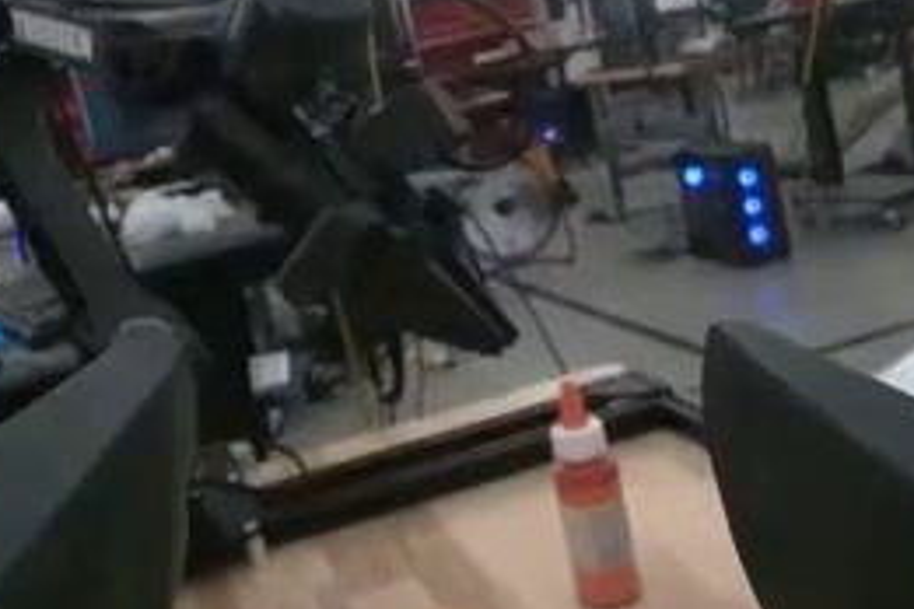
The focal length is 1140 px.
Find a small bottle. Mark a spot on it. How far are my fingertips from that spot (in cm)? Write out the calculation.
Where the fingertips would meet: at (454, 362), depth: about 10.9 cm
Small bottle: at (593, 509), depth: about 58.1 cm
Forward = object depth - fingertip depth = 58.1 - 10.9 = 47.2 cm
Right of the fingertips: about 11.7 cm
Down from the fingertips: about 15.6 cm
Distance = sqrt(forward^2 + right^2 + down^2) = sqrt(47.2^2 + 11.7^2 + 15.6^2) = 51.1 cm
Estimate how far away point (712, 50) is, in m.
5.06
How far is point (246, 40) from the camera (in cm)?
59.1
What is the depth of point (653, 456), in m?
0.77
